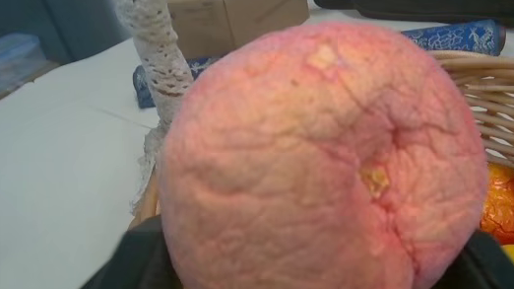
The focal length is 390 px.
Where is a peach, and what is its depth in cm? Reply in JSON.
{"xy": [324, 166], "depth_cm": 6.0}
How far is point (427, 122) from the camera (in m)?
0.067
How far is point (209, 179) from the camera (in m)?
0.062
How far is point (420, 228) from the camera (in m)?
0.066
